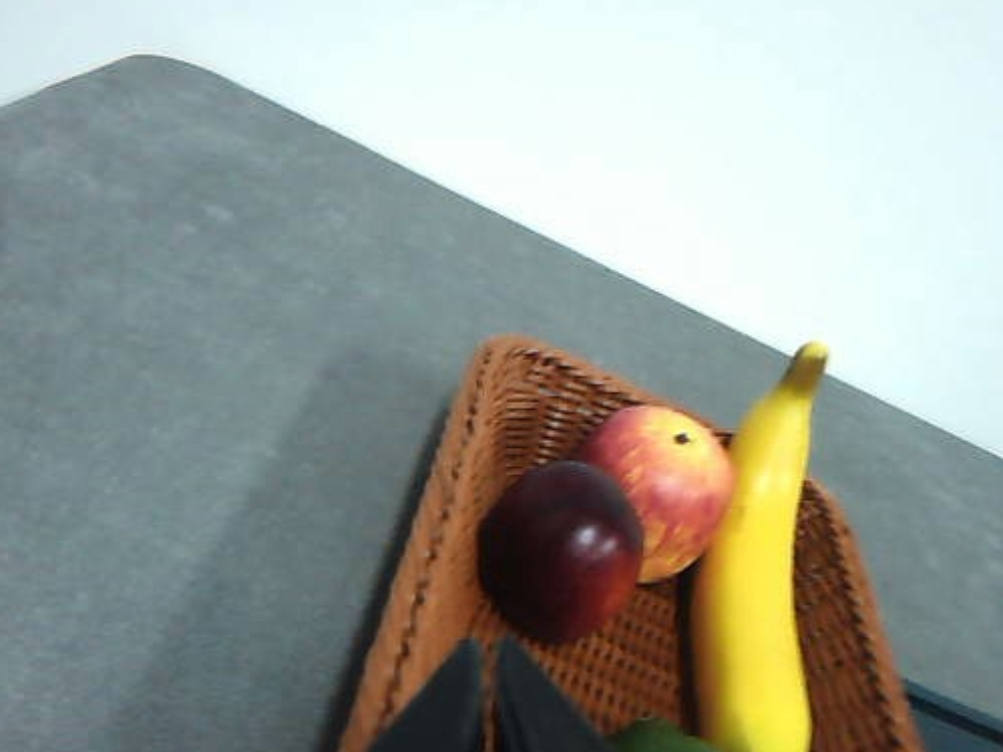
> Suppose the banana at pixel (748, 676) got nudged directly away from the dark red-purple fruit at pixel (561, 539). Would it move to the left or right in the image?
right
> In a horizontally flipped copy of this photo, which side of the banana at pixel (748, 676) would the dark red-purple fruit at pixel (561, 539) be on: left or right?
right
